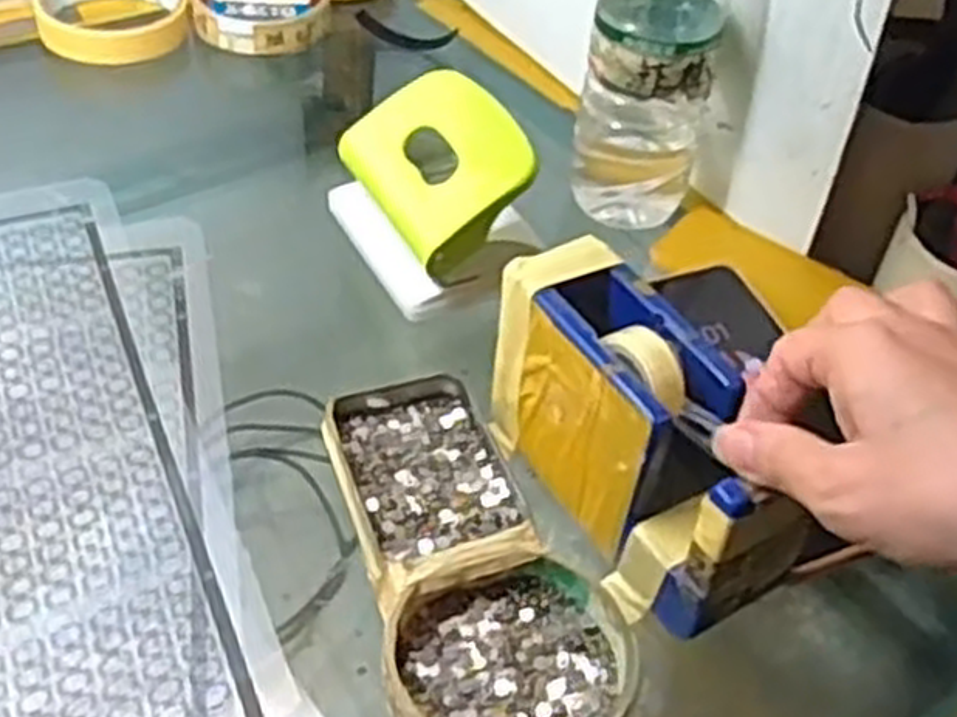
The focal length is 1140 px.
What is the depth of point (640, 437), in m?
0.399
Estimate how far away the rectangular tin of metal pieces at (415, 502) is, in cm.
43.5
